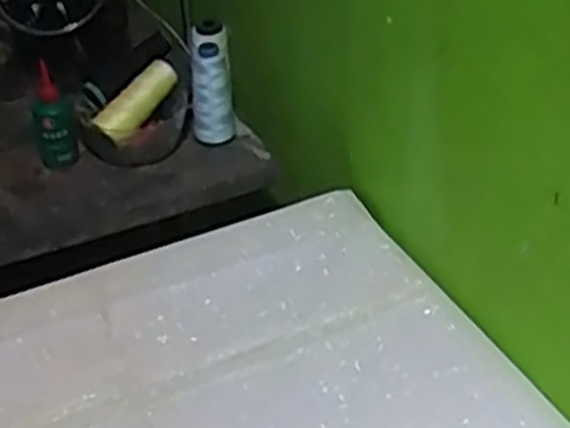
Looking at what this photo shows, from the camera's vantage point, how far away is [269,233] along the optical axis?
852 millimetres

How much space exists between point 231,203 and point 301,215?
0.344ft

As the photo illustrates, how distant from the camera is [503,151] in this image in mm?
689

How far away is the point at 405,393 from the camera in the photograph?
70.6 cm

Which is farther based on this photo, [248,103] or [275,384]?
[248,103]

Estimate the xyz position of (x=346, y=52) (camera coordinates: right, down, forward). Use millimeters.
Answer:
(63, -166, 907)

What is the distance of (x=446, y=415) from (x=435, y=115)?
25.4cm

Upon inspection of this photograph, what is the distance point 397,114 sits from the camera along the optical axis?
0.824 m

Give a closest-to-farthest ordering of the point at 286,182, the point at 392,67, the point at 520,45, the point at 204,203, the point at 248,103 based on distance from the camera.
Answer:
the point at 520,45
the point at 392,67
the point at 204,203
the point at 286,182
the point at 248,103

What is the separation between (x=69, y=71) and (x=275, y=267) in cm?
40.7

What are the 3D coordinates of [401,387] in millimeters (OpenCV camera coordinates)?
(93, 139, 710)

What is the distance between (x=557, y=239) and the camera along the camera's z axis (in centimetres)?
63.6

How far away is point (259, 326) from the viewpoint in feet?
2.498

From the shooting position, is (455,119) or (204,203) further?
(204,203)

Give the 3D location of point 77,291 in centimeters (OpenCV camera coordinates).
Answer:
(-19.0, 7.1, 79.5)

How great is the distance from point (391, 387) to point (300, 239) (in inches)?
7.60

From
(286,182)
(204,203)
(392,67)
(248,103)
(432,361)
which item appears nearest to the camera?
(432,361)

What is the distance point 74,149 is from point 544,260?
54.7 cm

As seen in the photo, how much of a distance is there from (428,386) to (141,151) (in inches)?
16.83

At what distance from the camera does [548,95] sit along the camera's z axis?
62.1 cm

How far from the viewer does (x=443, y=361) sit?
726 mm

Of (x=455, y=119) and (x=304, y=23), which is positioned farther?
(x=304, y=23)

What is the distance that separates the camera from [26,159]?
960 millimetres
